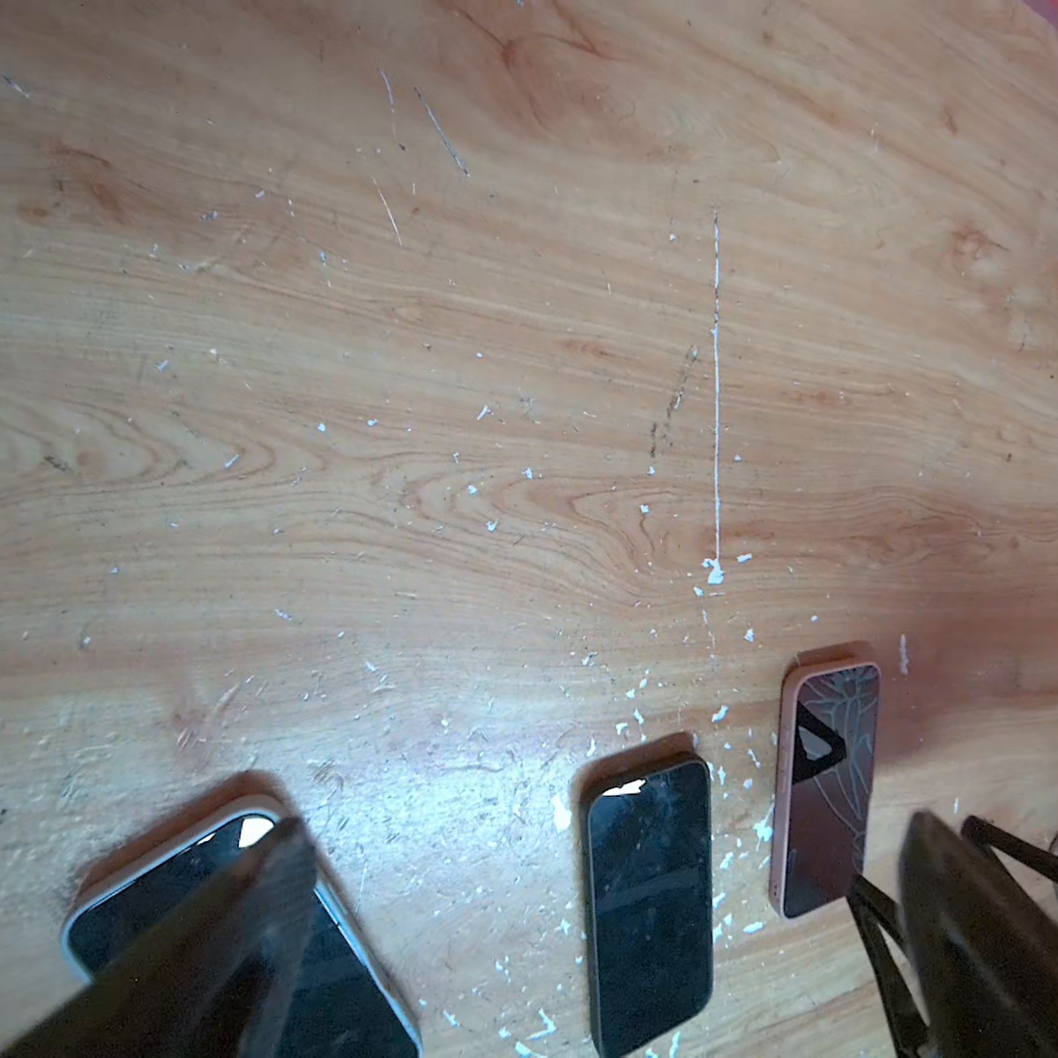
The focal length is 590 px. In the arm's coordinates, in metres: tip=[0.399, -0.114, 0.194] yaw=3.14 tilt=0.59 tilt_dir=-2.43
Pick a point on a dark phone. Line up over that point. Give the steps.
Dark phone: pixel (646, 809)
Going straight down, the gripper lands at: (402, 601)
Gap right in the image ≈ 0.116 m
Gap up in the image ≈ -0.115 m
Image right, in the arm's axes = (cos(yaw), sin(yaw)) = (cos(3.14), sin(3.14)) = (-1.000, 0.002)
Image up, in the arm's axes = (-sin(yaw), cos(yaw)) = (-0.002, -1.000)
Move = gap right · image right + gap up · image up = 0.116 · (-1.000, 0.002) + (-0.115) · (-0.002, -1.000) = (-0.116, 0.115) m
New position = tip + move = (0.399, -0.114) + (-0.116, 0.115) = (0.283, 0.001) m
Distance to move = √((-0.116)² + 0.115²) = 0.163 m
Lined up before the move (within 0.02 m)? 0.163 ≥ 0.02, so no
